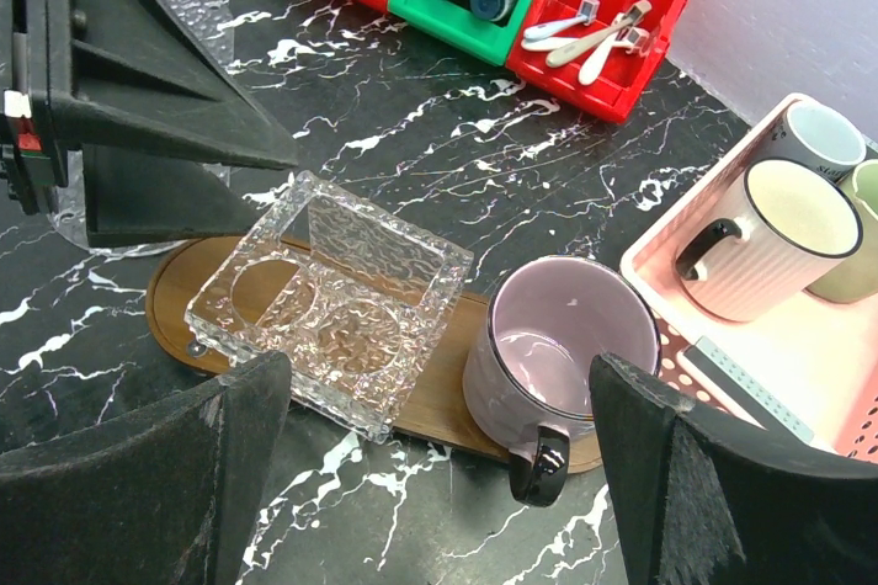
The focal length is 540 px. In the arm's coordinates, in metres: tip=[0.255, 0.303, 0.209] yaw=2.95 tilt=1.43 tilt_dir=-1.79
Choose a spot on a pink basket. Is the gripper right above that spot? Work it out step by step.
Pink basket: at (865, 363)
Spot straight below the gripper: (392, 502)
Offset right in the picture ≈ 0.373 m
Offset up in the picture ≈ 0.112 m
Picture right, in the arm's axes = (cos(yaw), sin(yaw)) = (cos(2.95), sin(2.95)) = (-0.982, 0.190)
Picture up, in the arm's axes = (-sin(yaw), cos(yaw)) = (-0.190, -0.982)
Move = offset right × picture right + offset up × picture up = 0.373 × (-0.982, 0.190) + 0.112 × (-0.190, -0.982) = (-0.388, -0.039) m
New position = tip + move = (0.255, 0.303) + (-0.388, -0.039) = (-0.133, 0.264) m
Distance to move = √((-0.388)² + (-0.039)²) = 0.390 m
Lined up (within 0.02 m)? 0.390 ≥ 0.02, so no
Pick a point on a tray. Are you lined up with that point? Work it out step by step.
Tray: at (432, 419)
Spot straight below the gripper: (392, 502)
Offset right in the picture ≈ 0.020 m
Offset up in the picture ≈ 0.042 m
Picture right, in the arm's axes = (cos(yaw), sin(yaw)) = (cos(2.95), sin(2.95)) = (-0.982, 0.190)
Picture up, in the arm's axes = (-sin(yaw), cos(yaw)) = (-0.190, -0.982)
Move = offset right × picture right + offset up × picture up = 0.020 × (-0.982, 0.190) + 0.042 × (-0.190, -0.982) = (-0.028, -0.037) m
New position = tip + move = (0.255, 0.303) + (-0.028, -0.037) = (0.227, 0.266) m
Distance to move = √((-0.028)² + (-0.037)²) = 0.046 m
Lined up (within 0.02 m)? 0.046 ≥ 0.02, so no
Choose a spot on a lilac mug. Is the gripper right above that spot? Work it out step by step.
Lilac mug: at (570, 314)
Spot straight below the gripper: (392, 502)
Offset right in the picture ≈ 0.093 m
Offset up in the picture ≈ 0.092 m
Picture right, in the arm's axes = (cos(yaw), sin(yaw)) = (cos(2.95), sin(2.95)) = (-0.982, 0.190)
Picture up, in the arm's axes = (-sin(yaw), cos(yaw)) = (-0.190, -0.982)
Move = offset right × picture right + offset up × picture up = 0.093 × (-0.982, 0.190) + 0.092 × (-0.190, -0.982) = (-0.109, -0.073) m
New position = tip + move = (0.255, 0.303) + (-0.109, -0.073) = (0.146, 0.230) m
Distance to move = √((-0.109)² + (-0.073)²) = 0.131 m
Lined up (within 0.02 m)? 0.131 ≥ 0.02, so no
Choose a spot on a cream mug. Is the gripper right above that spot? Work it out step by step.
Cream mug: at (781, 228)
Spot straight below the gripper: (392, 502)
Offset right in the picture ≈ 0.242 m
Offset up in the picture ≈ 0.160 m
Picture right, in the arm's axes = (cos(yaw), sin(yaw)) = (cos(2.95), sin(2.95)) = (-0.982, 0.190)
Picture up, in the arm's axes = (-sin(yaw), cos(yaw)) = (-0.190, -0.982)
Move = offset right × picture right + offset up × picture up = 0.242 × (-0.982, 0.190) + 0.160 × (-0.190, -0.982) = (-0.268, -0.111) m
New position = tip + move = (0.255, 0.303) + (-0.268, -0.111) = (-0.013, 0.192) m
Distance to move = √((-0.268)² + (-0.111)²) = 0.290 m
Lined up (within 0.02 m)? 0.290 ≥ 0.02, so no
